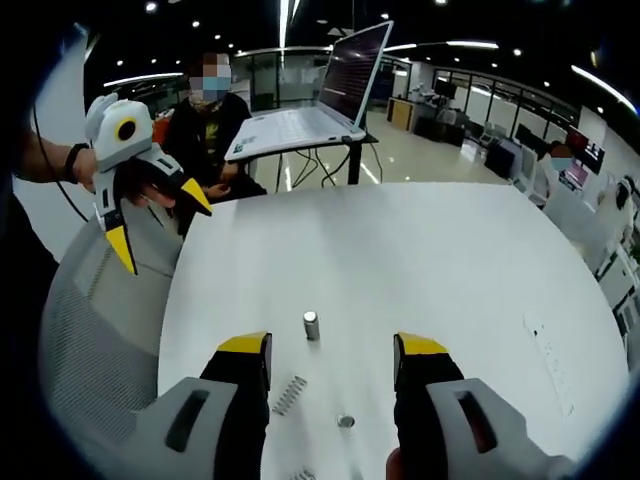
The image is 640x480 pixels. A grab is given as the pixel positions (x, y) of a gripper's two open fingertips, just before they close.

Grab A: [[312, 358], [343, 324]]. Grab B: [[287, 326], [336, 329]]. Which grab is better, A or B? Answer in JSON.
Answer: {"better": "B", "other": "misses"}

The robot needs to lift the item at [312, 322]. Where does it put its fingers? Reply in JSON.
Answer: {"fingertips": [[295, 345], [325, 312]]}

